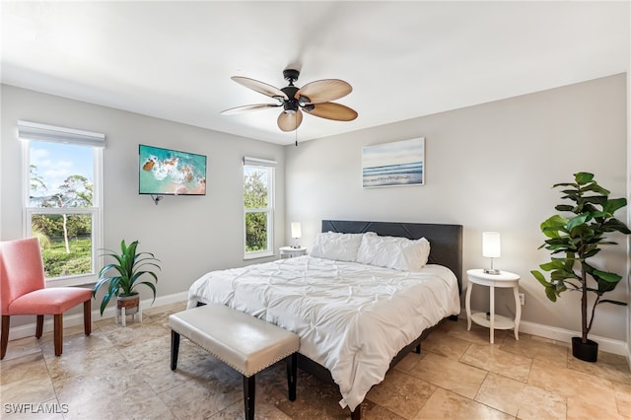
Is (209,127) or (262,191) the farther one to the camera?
(262,191)

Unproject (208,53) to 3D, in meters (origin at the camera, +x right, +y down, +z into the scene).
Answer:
(-0.89, -1.30, 2.33)

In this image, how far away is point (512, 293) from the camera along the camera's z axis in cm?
318

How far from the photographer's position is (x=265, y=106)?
257 cm

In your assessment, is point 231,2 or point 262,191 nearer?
point 231,2

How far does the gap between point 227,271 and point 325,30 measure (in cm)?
248

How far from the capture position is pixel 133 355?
2613 mm

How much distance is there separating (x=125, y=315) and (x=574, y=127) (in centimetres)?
538

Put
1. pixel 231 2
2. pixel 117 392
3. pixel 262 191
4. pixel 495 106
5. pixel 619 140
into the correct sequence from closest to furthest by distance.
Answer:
pixel 231 2
pixel 117 392
pixel 619 140
pixel 495 106
pixel 262 191

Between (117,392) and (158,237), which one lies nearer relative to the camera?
(117,392)

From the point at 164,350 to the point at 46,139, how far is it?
263 centimetres

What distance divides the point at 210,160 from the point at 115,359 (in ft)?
9.70

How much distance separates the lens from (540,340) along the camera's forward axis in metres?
2.92

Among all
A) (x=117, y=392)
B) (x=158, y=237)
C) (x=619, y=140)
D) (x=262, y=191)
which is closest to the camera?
(x=117, y=392)

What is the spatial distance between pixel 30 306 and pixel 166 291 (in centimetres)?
161

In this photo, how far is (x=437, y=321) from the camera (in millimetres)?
2705

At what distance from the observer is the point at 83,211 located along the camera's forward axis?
11.1 feet

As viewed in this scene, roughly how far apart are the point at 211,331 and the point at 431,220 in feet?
9.90

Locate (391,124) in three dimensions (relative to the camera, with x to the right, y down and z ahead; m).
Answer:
(1.14, -1.27, 4.16)

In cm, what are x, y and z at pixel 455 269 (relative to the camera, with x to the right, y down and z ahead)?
(170, 73, 341)

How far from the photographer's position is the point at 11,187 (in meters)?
2.93

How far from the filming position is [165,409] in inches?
75.0

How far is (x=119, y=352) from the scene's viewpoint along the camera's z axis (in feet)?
8.75
